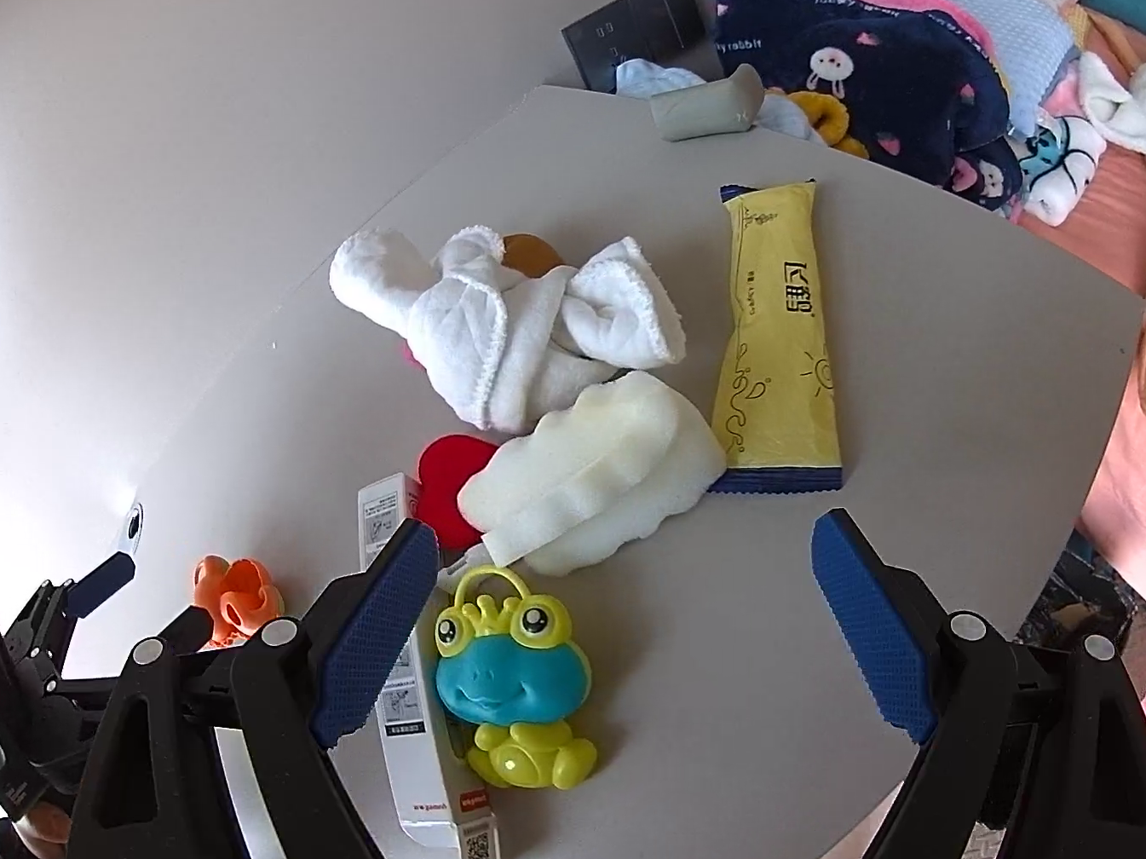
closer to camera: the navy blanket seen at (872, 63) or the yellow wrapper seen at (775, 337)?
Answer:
yellow wrapper
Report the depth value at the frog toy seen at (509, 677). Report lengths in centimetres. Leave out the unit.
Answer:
14.0
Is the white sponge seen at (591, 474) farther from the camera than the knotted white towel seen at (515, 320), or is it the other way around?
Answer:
knotted white towel
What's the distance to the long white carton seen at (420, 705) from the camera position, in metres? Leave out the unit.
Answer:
0.144
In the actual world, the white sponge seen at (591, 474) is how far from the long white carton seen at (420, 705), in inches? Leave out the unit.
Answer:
4.1
